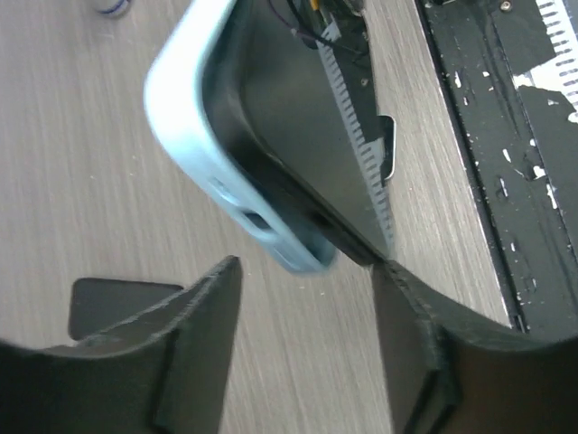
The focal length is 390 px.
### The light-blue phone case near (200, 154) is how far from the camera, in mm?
80 mm.

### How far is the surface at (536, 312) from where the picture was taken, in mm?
351 mm.

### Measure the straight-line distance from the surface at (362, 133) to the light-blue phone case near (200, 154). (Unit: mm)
67 mm.

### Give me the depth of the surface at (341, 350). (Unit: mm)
403 mm.

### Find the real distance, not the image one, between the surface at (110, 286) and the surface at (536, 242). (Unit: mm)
472 mm.

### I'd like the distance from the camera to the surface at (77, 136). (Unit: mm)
536 mm.

